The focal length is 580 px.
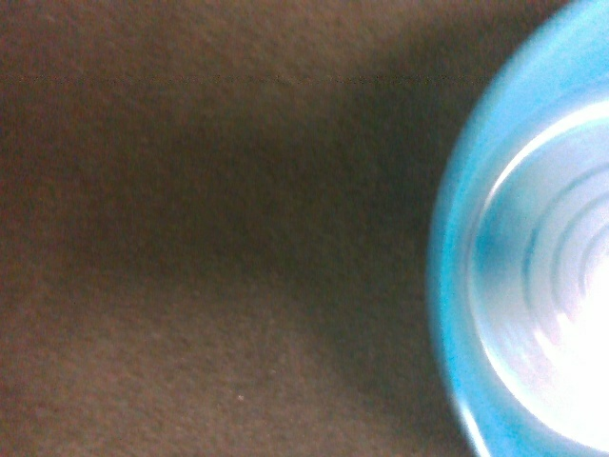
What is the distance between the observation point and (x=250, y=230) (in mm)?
147

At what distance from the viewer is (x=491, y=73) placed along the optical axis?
0.475 feet

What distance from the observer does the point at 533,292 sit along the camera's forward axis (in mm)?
142

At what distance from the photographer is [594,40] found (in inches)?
5.58

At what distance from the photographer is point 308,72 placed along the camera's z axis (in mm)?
146

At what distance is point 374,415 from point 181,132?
8.7 centimetres

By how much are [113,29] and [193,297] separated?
0.231 ft

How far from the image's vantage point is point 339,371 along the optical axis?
147mm

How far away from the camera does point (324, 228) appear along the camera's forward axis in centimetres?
14.6

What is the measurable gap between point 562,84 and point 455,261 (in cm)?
5.0

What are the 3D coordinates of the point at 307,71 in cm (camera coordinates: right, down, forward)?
(0.1, -4.0, 14.6)

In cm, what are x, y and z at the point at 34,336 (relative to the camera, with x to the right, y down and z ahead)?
(-6.9, 2.7, 14.9)

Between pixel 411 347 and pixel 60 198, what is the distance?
0.317 feet

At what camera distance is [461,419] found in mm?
146

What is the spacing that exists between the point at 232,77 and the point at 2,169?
63mm

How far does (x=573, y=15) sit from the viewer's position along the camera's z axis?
14.3cm

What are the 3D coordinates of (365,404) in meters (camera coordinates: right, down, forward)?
(0.015, 0.044, 0.147)
